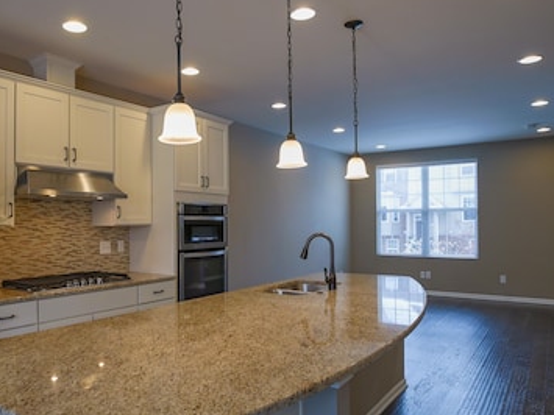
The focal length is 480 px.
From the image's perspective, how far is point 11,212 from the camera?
301 cm

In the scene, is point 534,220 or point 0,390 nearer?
point 0,390

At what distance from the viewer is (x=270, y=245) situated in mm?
6639

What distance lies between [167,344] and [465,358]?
12.7 feet

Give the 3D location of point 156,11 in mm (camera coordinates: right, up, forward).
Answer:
(-726, 1163, 2813)

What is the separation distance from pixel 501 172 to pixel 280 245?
12.8 ft

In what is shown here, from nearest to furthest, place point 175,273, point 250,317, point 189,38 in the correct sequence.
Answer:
1. point 250,317
2. point 189,38
3. point 175,273

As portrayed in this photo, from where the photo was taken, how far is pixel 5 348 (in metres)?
1.56

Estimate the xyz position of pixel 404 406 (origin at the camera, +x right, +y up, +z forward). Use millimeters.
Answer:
(896, -1428, 3478)

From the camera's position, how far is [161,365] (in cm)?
142

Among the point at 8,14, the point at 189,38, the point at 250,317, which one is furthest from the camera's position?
the point at 189,38

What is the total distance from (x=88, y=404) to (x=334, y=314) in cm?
137

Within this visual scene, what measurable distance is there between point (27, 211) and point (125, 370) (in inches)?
100.0

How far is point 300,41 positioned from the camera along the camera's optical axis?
341 cm

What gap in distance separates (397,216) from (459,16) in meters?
6.05

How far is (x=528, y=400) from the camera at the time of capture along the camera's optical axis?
12.1 feet

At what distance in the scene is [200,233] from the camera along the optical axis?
4.28m

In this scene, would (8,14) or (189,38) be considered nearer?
(8,14)

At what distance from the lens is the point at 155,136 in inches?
165

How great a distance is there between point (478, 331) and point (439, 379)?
6.83 feet

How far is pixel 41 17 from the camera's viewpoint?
2.78m

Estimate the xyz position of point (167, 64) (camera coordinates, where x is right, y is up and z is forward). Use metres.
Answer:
(-0.87, 1.12, 3.71)

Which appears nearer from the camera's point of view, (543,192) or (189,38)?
(189,38)
